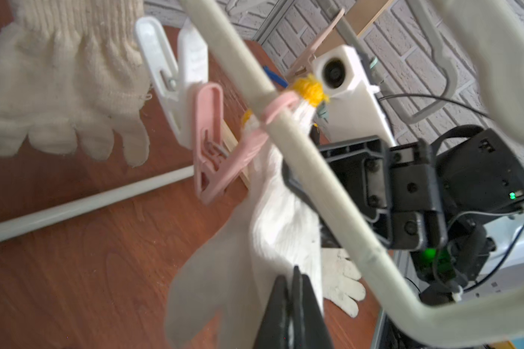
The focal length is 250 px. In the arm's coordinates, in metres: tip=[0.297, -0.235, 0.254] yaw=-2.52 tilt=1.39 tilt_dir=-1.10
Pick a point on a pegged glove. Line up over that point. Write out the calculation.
Pegged glove: pixel (59, 72)
Going straight down, the gripper lands at: (293, 283)
Gap right in the image: about -0.141 m
Gap up in the image: about 0.129 m
Image right, in the arm's axes = (cos(yaw), sin(yaw)) = (cos(-2.52), sin(-2.52)) = (-0.813, -0.582)
Image up, in the arm's axes = (-sin(yaw), cos(yaw)) = (0.582, -0.813)
Move = gap right * image right + gap up * image up = -0.141 * (-0.813, -0.582) + 0.129 * (0.582, -0.813) = (0.190, -0.023) m
Goal = tip + move = (0.297, -0.235) + (0.190, -0.023) = (0.487, -0.258) m
Distance to move = sqrt(0.190^2 + (-0.023)^2) = 0.191 m
Lined up before the move (within 0.02 m)? 0.191 >= 0.02, so no
